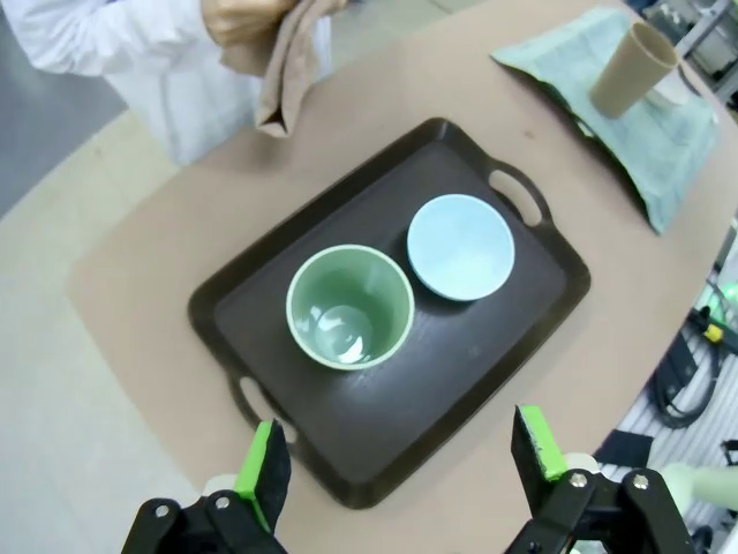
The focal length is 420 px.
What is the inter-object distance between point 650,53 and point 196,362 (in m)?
0.71

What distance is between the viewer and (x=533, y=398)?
451 mm

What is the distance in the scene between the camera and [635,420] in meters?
0.62

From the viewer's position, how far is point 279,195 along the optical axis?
459 mm

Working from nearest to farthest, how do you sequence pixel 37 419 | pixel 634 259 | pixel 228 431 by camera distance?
pixel 228 431, pixel 634 259, pixel 37 419

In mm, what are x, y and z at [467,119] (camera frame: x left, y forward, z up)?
(-123, 514, 242)

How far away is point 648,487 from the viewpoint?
0.274ft

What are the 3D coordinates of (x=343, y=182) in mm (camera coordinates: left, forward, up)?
(36, 450, 130)

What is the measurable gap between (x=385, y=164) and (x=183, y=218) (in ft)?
0.80

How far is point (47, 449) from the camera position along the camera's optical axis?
0.99 meters

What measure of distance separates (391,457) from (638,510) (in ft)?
1.18

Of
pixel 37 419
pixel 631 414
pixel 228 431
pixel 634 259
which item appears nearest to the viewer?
pixel 228 431

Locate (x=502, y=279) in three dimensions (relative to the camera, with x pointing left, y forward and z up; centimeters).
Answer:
(-12.9, 41.2, 2.1)

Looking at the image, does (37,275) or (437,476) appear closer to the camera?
(437,476)

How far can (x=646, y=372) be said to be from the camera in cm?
48.0

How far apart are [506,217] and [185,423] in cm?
43.8

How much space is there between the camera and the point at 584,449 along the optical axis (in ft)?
1.47

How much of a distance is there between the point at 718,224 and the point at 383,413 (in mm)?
666

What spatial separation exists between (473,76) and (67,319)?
136.0cm

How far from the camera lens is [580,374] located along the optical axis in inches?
18.30

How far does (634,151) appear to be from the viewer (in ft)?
1.76
